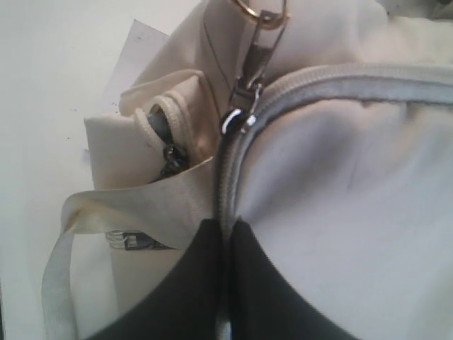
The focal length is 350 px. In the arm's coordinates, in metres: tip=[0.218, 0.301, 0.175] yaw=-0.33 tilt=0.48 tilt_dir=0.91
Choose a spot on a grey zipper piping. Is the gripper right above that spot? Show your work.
Grey zipper piping: at (357, 81)
Spot straight below the gripper: (189, 214)
Error right in the image ≈ 0.040 m
Error up in the image ≈ 0.056 m
Image right, in the arm's axes = (cos(yaw), sin(yaw)) = (cos(-0.33), sin(-0.33)) = (0.946, -0.324)
Image up, in the arm's axes = (-sin(yaw), cos(yaw)) = (0.324, 0.946)
Move = error right × image right + error up × image up = 0.040 × (0.946, -0.324) + 0.056 × (0.324, 0.946) = (0.056, 0.040) m
New position = tip + move = (0.218, 0.301) + (0.056, 0.040) = (0.274, 0.341) m
Length of the move = √(0.056² + 0.040²) = 0.069 m
Lined up (within 0.02 m)? 0.069 ≥ 0.02, so no
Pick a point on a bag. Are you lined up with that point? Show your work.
Bag: at (329, 173)
Spot straight below the gripper: (189, 214)
Error right in the image ≈ 0.036 m
Error up in the image ≈ 0.026 m
Image right, in the arm's axes = (cos(yaw), sin(yaw)) = (cos(-0.33), sin(-0.33)) = (0.946, -0.324)
Image up, in the arm's axes = (-sin(yaw), cos(yaw)) = (0.324, 0.946)
Move = error right × image right + error up × image up = 0.036 × (0.946, -0.324) + 0.026 × (0.324, 0.946) = (0.042, 0.013) m
New position = tip + move = (0.218, 0.301) + (0.042, 0.013) = (0.260, 0.314) m
Length of the move = √(0.042² + 0.013²) = 0.044 m
Lined up (within 0.02 m)? 0.044 ≥ 0.02, so no
